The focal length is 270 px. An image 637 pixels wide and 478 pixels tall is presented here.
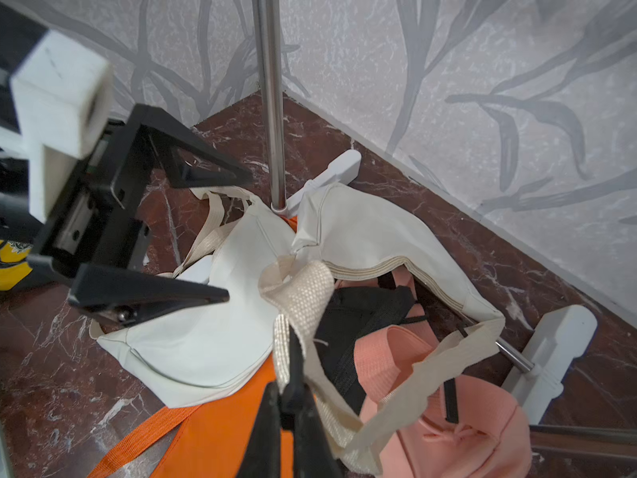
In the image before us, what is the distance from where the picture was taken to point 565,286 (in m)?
0.46

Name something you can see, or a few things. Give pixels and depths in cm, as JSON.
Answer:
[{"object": "pink bag", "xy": [448, 430], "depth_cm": 26.6}]

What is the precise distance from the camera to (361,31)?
502mm

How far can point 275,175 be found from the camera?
1.175ft

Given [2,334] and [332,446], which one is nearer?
[332,446]

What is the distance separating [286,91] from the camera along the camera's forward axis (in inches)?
27.29

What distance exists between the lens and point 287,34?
61.3cm

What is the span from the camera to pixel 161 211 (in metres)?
0.46

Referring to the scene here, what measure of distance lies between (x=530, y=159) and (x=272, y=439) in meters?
0.52

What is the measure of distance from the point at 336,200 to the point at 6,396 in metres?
0.50

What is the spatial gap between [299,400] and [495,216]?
55.3 centimetres

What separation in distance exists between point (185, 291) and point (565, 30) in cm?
48.4

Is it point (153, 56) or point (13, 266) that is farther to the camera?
point (153, 56)

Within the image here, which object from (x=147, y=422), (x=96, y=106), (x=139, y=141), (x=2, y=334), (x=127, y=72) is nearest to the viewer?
(x=96, y=106)

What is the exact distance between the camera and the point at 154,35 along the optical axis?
48.2cm

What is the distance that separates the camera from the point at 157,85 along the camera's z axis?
0.54 metres

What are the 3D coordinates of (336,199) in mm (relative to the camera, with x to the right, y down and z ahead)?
(22, -52, 383)

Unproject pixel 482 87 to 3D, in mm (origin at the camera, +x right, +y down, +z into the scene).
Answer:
(238, -209, 433)
